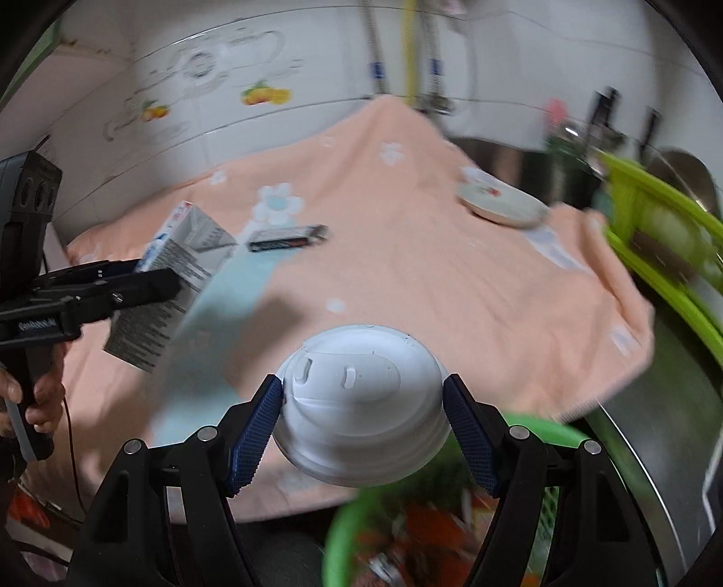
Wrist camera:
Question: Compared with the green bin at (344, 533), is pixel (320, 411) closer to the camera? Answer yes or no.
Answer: Yes.

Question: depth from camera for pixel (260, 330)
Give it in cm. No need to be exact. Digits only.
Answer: 29

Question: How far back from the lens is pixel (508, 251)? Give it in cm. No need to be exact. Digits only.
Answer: 35

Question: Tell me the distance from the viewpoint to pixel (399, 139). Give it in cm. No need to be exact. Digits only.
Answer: 46

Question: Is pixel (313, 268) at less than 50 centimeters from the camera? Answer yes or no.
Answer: Yes.

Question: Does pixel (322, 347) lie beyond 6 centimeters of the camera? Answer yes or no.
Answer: Yes.

